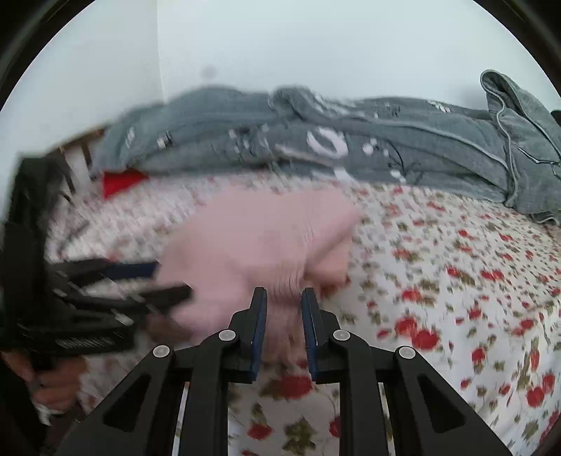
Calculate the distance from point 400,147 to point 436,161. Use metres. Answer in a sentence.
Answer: The real-world distance between point 400,147 and point 436,161 is approximately 0.085 m.
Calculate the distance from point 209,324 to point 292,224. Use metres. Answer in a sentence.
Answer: The real-world distance between point 209,324 and point 292,224 is approximately 0.116 m.
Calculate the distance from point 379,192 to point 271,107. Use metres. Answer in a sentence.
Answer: The real-world distance between point 379,192 and point 271,107 is approximately 0.378 m.
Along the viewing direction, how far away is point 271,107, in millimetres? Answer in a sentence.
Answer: The distance between the lens and point 271,107 is 526 mm.
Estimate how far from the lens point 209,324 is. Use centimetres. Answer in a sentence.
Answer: Looking through the camera, point 209,324 is about 12.9 cm away.
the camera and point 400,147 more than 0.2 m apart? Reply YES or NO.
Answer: YES.
